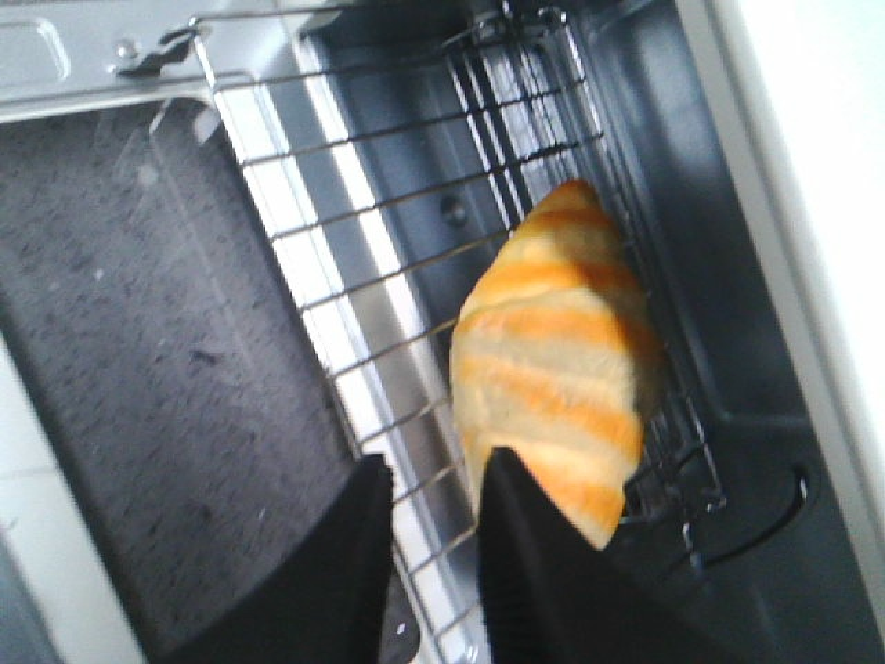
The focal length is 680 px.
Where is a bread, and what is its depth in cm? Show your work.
Pixel: (555, 345)
Edge pixels: (459, 321), (654, 386)
Apparent size = √((654 − 459)² + (386 − 321)²) = 206 px
Actual size ≈ 6.3 cm
Distance = focal length × actual size / apparent size = 680 × 6.3 / 206 = 20.8 cm
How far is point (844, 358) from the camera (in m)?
0.135
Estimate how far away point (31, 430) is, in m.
0.199
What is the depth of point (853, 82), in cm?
15.0
